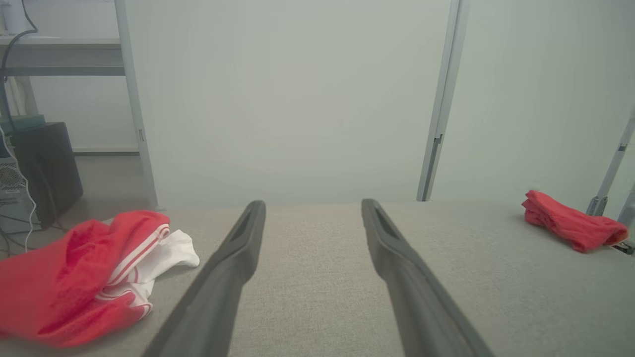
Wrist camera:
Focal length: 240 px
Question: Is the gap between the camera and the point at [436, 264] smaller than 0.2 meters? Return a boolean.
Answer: False

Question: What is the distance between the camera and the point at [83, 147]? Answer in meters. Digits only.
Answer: 2.531

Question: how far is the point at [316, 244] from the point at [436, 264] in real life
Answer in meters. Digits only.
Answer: 0.185

